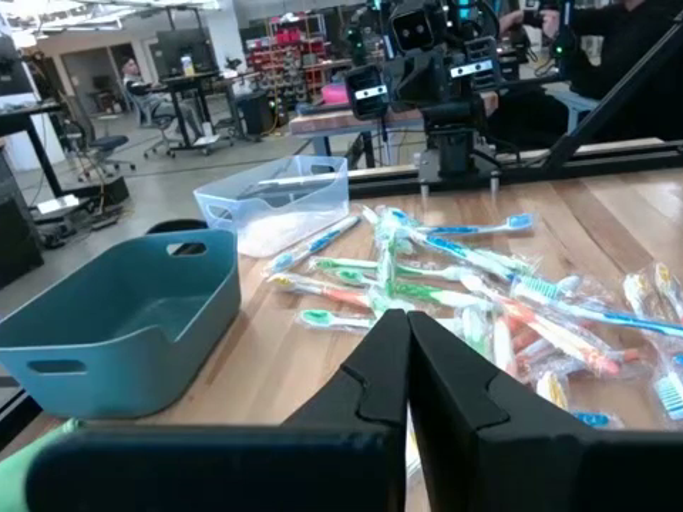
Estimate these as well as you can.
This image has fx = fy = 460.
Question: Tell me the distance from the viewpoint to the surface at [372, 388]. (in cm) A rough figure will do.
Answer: The camera is 7 cm from the surface at [372, 388].

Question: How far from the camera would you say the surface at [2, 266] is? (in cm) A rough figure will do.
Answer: Approximately 313 cm.

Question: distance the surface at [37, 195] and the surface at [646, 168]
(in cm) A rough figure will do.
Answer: Roughly 510 cm in a straight line.

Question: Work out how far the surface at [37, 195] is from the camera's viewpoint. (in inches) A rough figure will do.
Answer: Maybe 177 in.

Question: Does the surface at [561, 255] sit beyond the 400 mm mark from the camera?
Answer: Yep

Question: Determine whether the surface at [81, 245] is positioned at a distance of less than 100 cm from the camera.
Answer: Nope

